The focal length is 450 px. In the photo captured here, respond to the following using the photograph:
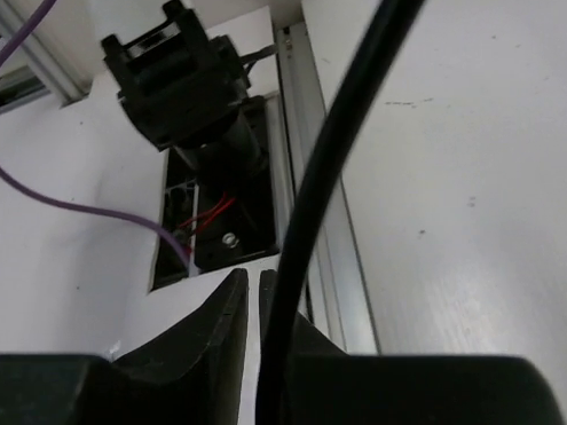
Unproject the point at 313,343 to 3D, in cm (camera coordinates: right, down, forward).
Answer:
(0.6, 2.5, 8.6)

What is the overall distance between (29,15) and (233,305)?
59.2 centimetres

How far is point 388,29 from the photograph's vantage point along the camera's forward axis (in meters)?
0.050

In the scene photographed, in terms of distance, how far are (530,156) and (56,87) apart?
581 mm

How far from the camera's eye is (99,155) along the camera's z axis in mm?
517

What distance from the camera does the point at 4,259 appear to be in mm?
459

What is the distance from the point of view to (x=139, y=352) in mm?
81

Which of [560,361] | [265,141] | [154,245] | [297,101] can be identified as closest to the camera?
[560,361]

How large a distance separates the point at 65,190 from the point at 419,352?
0.414 m

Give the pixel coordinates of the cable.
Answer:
(340, 157)

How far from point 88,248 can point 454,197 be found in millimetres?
326

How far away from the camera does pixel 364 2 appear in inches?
20.63

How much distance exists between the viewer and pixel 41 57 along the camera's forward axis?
577mm

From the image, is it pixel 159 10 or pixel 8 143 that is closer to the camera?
pixel 159 10

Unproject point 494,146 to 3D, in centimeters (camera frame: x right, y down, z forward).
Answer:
(15.5, -4.9, 33.6)

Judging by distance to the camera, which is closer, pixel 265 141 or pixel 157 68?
pixel 157 68

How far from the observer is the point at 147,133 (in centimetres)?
30.6

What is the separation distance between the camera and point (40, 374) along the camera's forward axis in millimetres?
32
